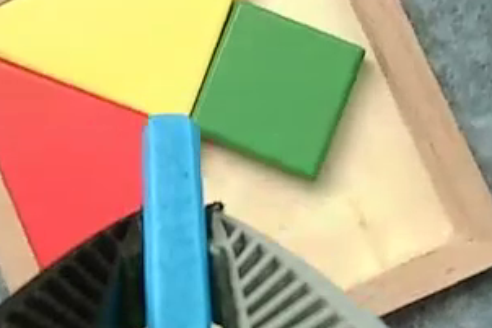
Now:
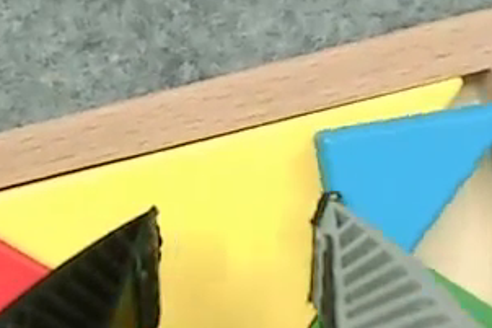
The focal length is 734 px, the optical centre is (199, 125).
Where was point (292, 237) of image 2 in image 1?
[181, 9]
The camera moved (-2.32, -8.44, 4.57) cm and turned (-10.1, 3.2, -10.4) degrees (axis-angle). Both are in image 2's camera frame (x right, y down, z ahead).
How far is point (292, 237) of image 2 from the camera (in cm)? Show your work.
Same point in image 1: (181, 9)
Lens distortion: small
Corrected for the turn = (181, 9) rotated by (10.1, -3.2, 10.4) degrees = (173, -134)
Disparity in y = -134 - 237 = -371 px
Pixels from centre = -134 - 125 = -259 px
Depth = (focal length × move down - pixels from centre × move ahead) / disparity = (734 × (-8.44) - (-259) × 4.57) / (-371) = (-6194.96 - (-1183.63)) / (-371) = -5011.33 / (-371) = 13.5 cm
